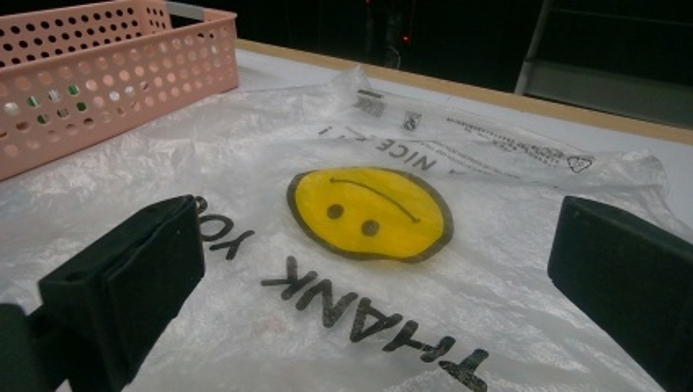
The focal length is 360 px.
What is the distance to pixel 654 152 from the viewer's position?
31.2 centimetres

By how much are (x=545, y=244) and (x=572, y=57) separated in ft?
5.026

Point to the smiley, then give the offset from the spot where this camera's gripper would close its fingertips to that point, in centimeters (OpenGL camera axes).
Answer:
[368,213], offset (0.6, -0.5, -12.9)

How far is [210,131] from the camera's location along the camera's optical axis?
34.7 cm

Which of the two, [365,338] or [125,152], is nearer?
[365,338]

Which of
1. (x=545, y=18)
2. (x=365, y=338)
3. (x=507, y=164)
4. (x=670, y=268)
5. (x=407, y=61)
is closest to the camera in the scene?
(x=670, y=268)

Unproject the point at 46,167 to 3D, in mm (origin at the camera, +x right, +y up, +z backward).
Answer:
(-259, 24, -305)

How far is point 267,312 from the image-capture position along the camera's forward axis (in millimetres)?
189

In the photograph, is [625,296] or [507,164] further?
[507,164]

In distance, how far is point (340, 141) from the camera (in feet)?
1.078

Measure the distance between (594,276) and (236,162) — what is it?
276 mm

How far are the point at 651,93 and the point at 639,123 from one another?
50.71 inches

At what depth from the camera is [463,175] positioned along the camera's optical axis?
0.934ft

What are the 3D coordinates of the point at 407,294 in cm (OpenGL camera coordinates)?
(3.4, -5.5, -19.7)

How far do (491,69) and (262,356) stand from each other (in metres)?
1.825

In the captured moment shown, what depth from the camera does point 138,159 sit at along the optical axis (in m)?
0.315

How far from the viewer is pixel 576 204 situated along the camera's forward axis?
79 millimetres

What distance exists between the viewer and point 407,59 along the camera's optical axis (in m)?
2.087
